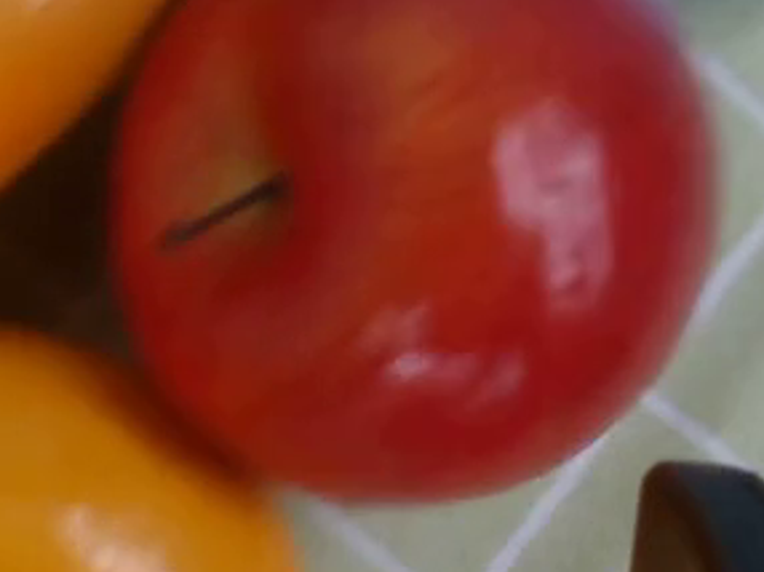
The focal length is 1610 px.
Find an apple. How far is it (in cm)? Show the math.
Pixel: (418, 156)
Opposite edges: (113, 193), (717, 193)
Size in the image = 717 − 113 = 604 px
Real size ≈ 8.0 cm
Depth = focal length × real size / size in the image = 1610 × 8.0 / 604 = 21.3 cm
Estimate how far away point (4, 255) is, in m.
0.263
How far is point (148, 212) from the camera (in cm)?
21.7
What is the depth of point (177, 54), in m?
0.217
